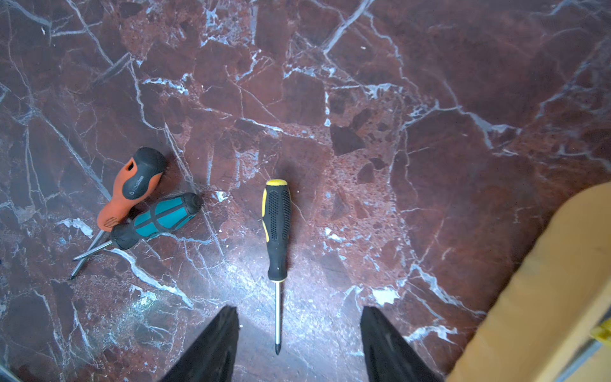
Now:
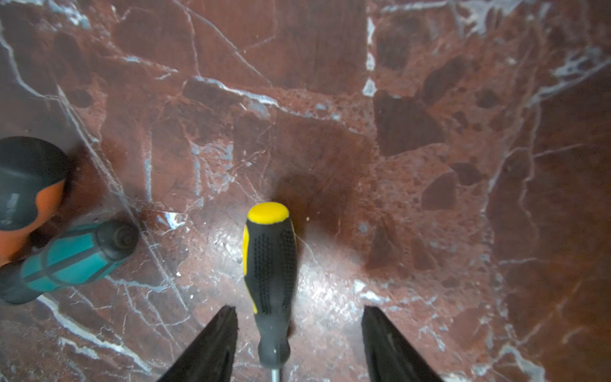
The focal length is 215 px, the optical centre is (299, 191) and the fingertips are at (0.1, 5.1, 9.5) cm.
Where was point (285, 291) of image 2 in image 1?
[285, 225]
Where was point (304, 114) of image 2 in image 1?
[296, 135]
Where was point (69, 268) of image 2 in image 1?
[167, 216]
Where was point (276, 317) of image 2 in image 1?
[279, 241]
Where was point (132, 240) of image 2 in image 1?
[199, 204]
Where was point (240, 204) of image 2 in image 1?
[260, 184]
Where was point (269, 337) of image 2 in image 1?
[275, 256]
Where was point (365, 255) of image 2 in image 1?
[330, 211]
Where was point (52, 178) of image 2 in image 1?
[160, 169]
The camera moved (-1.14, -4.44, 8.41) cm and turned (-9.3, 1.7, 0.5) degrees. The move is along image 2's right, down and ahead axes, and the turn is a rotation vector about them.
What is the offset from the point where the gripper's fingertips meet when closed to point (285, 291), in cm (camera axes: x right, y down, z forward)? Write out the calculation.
In image 1: (285, 225)
Lens distortion: small
Corrected for the turn = (285, 225) rotated by (9.3, -1.7, -0.5) degrees = (279, 190)
Shift in y = 190 - 291 = -101 px
Pixels from centre = 190 - 191 = -1 px
Depth = (focal length * move down - pixels from centre * move ahead) / shift = (215 * (-4.44) - (-1) * 8.41) / (-101) = (-954.6 - (-8.41)) / (-101) = -946.19 / (-101) = 9.4 cm
Right of the camera ≈ -0.6 cm
Down from the camera ≈ 4.1 cm
Offset = (right, down, depth) - fingertips = (-0.6, 4.1, 9.4) - (0.1, 5.1, 9.5) = (-0.7, -1.0, -0.1) cm
Between the fingers? yes
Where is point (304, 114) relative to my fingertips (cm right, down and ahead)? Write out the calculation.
In image 1: (296, 135)
Lens distortion: small, but non-square pixels can throw off triangulation
Depth by eye ≈ 9.8 cm
Right of the camera ≈ 0.3 cm
Down from the camera ≈ -3.3 cm
Offset = (right, down, depth) - fingertips = (0.3, -3.3, 9.8) - (0.1, 5.1, 9.5) = (0.2, -8.4, 0.3) cm
Between the fingers? no
